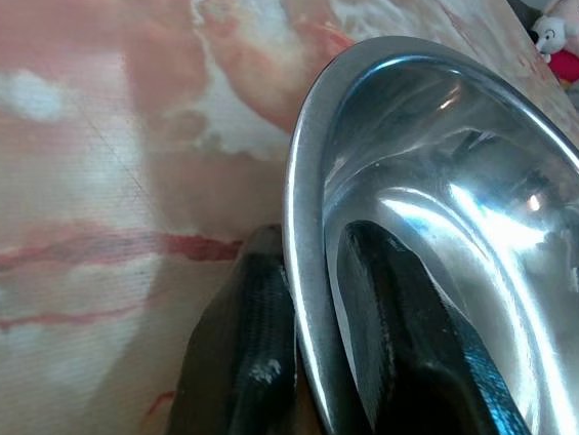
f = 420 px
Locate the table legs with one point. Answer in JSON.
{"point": null}
